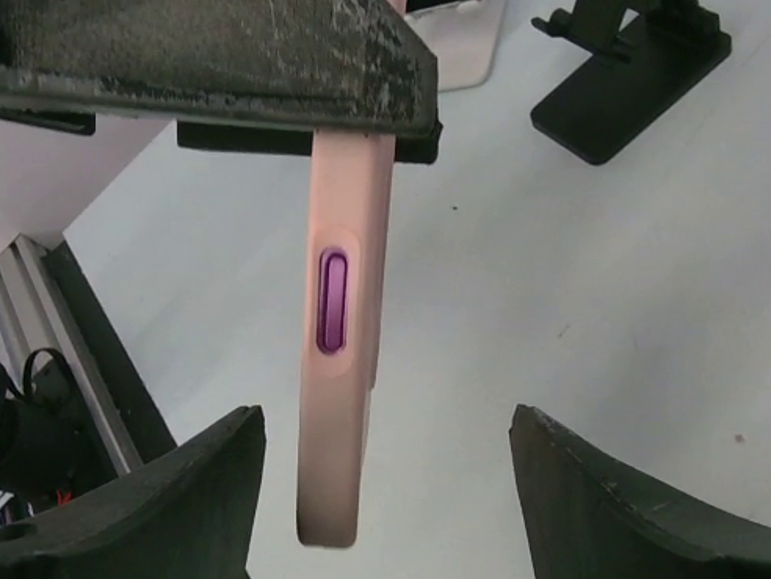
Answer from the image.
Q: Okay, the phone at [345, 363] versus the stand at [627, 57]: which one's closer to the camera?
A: The phone
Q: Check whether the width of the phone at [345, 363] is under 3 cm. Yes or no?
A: Yes
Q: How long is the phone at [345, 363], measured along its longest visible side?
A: 7.6 cm
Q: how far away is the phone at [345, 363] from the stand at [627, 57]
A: 32.0 cm
